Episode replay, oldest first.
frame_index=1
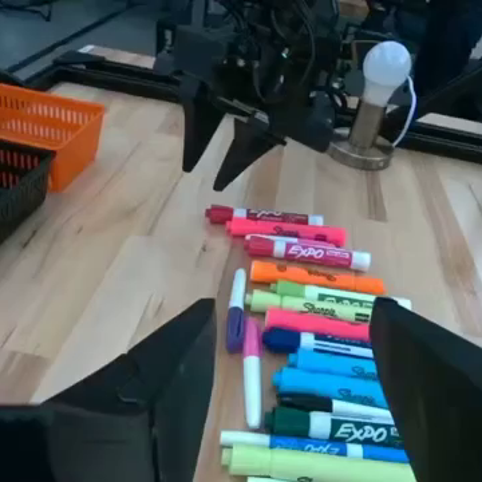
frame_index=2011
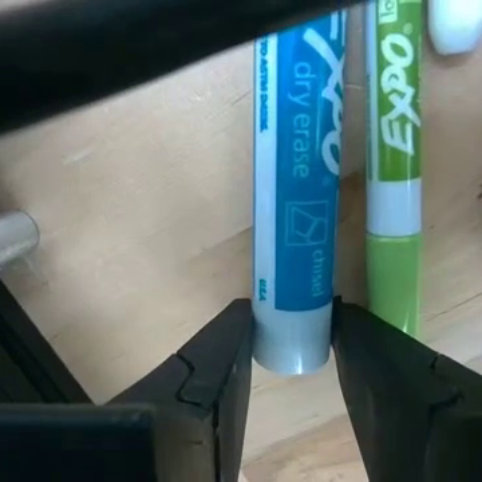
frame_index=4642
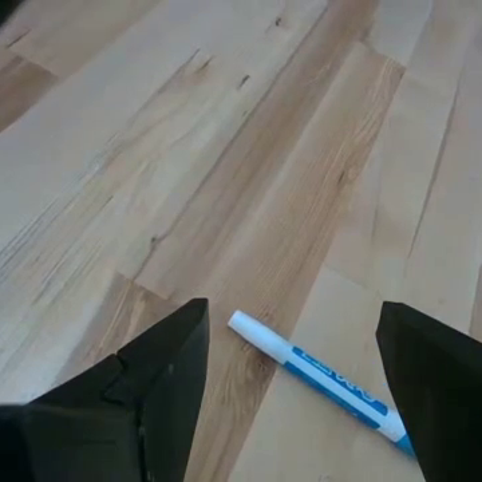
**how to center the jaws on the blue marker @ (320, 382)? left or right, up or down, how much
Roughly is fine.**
17 millimeters to the right; 65 millimeters down

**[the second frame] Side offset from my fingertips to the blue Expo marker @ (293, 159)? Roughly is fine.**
3 millimeters to the left

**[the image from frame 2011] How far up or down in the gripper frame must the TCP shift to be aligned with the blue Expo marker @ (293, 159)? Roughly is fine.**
42 millimeters up

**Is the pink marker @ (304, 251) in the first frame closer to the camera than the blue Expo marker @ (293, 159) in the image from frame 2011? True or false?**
false

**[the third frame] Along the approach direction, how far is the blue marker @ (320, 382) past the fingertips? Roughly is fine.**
roughly 60 millimeters

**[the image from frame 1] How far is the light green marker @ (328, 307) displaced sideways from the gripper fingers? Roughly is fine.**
47 millimeters to the right

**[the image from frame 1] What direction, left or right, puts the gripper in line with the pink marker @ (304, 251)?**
right

